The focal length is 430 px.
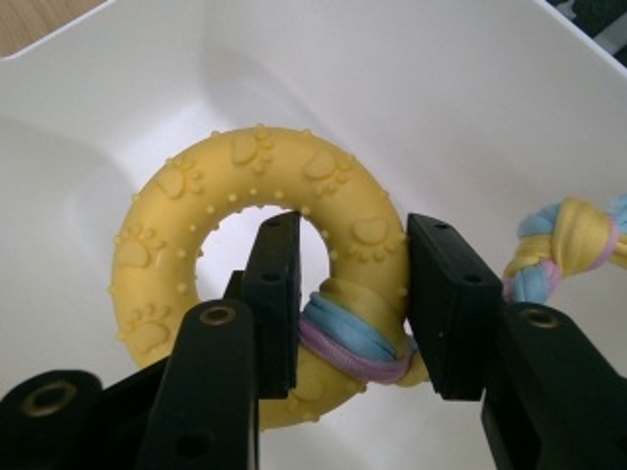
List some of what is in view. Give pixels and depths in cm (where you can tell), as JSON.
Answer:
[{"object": "pastel braided rope", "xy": [355, 331]}, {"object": "white plastic bin", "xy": [451, 89], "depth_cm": 17.4}, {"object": "yellow rubber ring toy", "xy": [198, 235]}]

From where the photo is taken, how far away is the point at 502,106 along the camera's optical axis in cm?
16.1

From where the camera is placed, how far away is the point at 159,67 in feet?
0.76

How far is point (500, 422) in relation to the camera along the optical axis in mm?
70

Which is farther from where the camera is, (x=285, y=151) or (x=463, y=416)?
(x=463, y=416)

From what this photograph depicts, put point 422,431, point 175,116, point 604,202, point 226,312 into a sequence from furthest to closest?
point 175,116 → point 422,431 → point 604,202 → point 226,312

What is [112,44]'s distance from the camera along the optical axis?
0.662ft

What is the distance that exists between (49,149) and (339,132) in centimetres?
15.7

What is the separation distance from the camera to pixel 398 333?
93 mm

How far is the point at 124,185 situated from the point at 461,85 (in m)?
0.19

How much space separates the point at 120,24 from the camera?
0.646 ft

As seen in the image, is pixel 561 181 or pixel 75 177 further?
pixel 75 177

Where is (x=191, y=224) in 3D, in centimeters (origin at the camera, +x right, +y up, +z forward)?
(-2.8, 0.2, 9.8)

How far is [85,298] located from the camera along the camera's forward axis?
23.2 cm

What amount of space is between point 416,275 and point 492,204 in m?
0.13

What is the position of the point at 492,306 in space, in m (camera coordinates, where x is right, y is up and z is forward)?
(0.031, -0.012, 0.073)

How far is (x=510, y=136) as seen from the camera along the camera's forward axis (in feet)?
0.55
